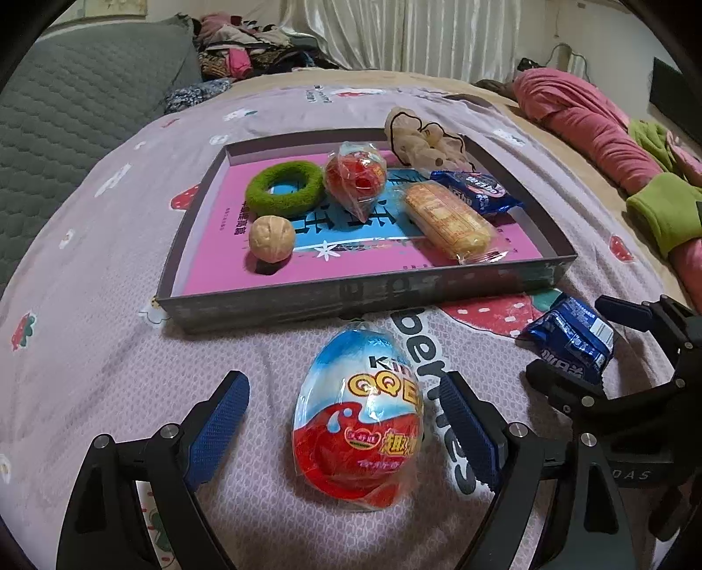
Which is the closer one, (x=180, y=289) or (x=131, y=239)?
(x=180, y=289)

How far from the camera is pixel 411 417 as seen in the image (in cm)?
8.5

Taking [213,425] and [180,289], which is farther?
[180,289]

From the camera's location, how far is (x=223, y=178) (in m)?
0.255

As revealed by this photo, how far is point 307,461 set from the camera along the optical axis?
80 millimetres

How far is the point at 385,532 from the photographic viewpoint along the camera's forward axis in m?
0.086

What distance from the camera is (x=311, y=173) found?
0.224 metres

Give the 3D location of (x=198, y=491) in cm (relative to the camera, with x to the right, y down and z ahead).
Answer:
(-7.2, 9.3, 9.3)

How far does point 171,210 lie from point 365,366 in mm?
265

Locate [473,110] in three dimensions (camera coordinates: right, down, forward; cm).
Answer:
(29.5, -44.1, 46.4)

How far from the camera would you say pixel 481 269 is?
0.489 ft

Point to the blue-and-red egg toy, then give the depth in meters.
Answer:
(358,425), 0.078 meters

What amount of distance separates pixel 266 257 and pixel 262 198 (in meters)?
0.065

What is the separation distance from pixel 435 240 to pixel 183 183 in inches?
11.44

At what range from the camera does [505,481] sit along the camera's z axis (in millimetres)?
50

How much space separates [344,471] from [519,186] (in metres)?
0.282

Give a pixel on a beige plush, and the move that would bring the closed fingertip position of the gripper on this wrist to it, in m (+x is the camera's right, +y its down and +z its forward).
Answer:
(420,140), offset (0.072, -0.190, 0.093)

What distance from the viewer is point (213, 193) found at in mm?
232

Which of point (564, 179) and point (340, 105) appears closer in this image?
point (564, 179)
